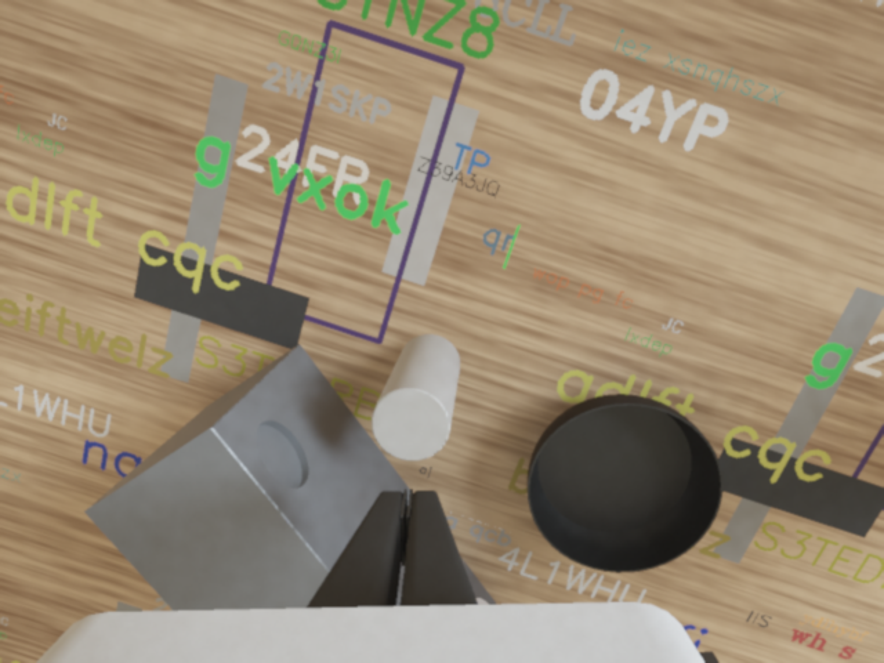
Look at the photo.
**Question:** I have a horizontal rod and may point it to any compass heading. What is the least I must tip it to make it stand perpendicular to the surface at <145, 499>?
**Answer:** 90°

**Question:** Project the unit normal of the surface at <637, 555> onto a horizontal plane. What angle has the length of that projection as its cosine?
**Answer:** 7°

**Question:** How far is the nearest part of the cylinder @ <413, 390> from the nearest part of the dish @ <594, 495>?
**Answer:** 4 centimeters

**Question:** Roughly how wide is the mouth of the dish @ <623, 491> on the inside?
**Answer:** 8 centimeters

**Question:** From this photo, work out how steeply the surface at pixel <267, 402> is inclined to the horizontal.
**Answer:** 90°

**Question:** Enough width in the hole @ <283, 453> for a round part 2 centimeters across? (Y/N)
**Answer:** Y

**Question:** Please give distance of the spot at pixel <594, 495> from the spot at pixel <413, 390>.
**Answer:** 13 centimeters

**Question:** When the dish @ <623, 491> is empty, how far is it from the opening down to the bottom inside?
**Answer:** 2 centimeters

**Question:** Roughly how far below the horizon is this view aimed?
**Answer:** 73°

